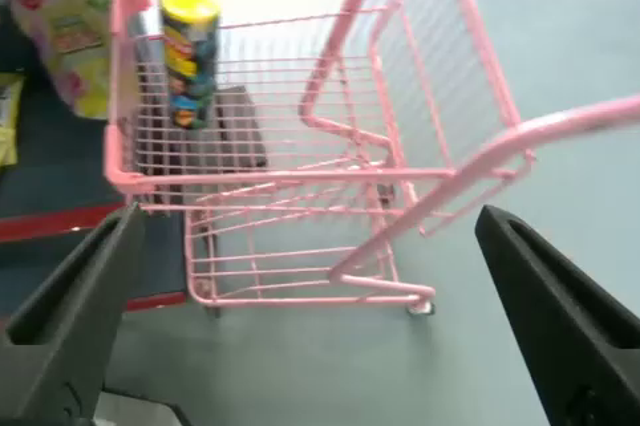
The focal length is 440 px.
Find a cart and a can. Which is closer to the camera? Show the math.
Cart: at (319, 142), depth ~ 128.2 cm
Can: at (191, 47), depth ~ 50.4 cm
Compare the depths: 50.4 < 128.2
Answer: can
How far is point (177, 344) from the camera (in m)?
1.124
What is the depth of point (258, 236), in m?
1.213
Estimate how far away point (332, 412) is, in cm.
108.1
